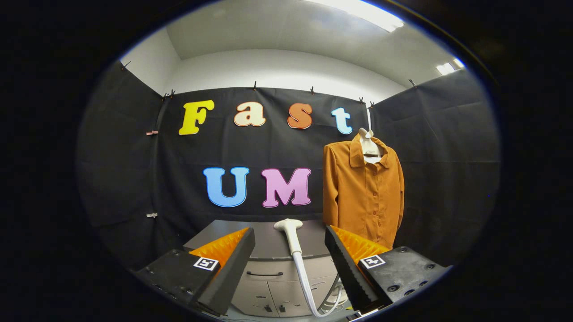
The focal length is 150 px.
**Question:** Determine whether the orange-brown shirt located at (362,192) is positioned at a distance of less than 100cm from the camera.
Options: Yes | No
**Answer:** Yes

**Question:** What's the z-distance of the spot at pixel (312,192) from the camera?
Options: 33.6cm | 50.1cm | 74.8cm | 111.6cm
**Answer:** 111.6cm

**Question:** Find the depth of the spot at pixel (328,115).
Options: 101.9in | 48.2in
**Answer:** 48.2in

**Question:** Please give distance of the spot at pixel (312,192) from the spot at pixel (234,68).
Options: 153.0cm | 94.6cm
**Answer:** 153.0cm

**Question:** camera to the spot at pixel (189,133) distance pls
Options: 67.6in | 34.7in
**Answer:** 34.7in

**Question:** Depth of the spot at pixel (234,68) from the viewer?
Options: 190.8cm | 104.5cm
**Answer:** 104.5cm

